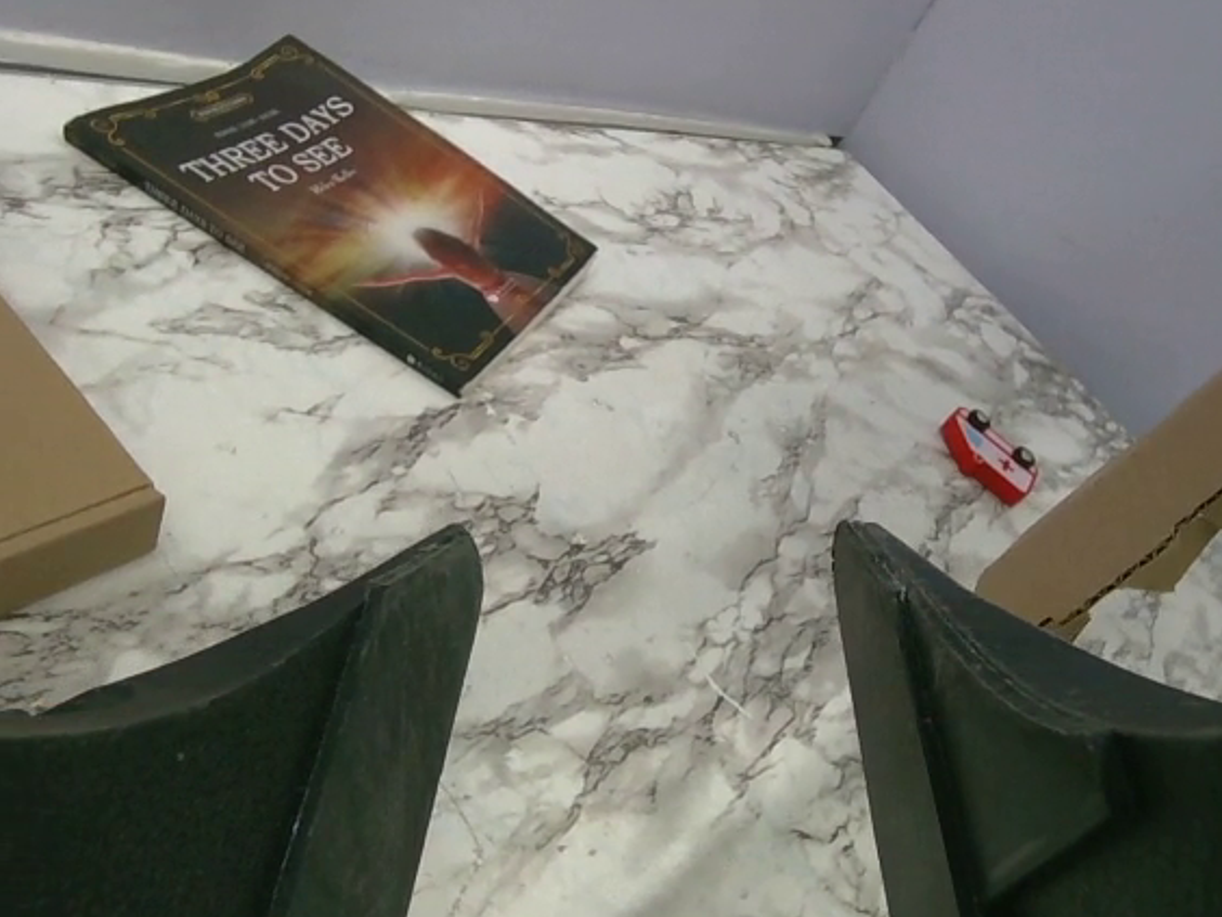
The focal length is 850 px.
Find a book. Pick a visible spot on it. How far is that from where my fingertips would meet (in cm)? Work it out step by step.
Where the fingertips would meet: at (655, 542), depth ≈ 14.9 cm
Book: at (282, 155), depth ≈ 42.0 cm
Forward = object depth - fingertip depth = 42.0 - 14.9 = 27.1 cm
Right of the fingertips ≈ -19.9 cm
Down from the fingertips ≈ -15.9 cm
Straight-line distance = √(forward² + right² + down²) = √(27.1² + (-19.9)² + (-15.9)²) = 37.2 cm
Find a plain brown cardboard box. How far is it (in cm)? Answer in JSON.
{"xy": [79, 512], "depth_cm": 24.1}
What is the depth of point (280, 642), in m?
0.090
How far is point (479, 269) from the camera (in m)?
0.436
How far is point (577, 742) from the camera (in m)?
0.303
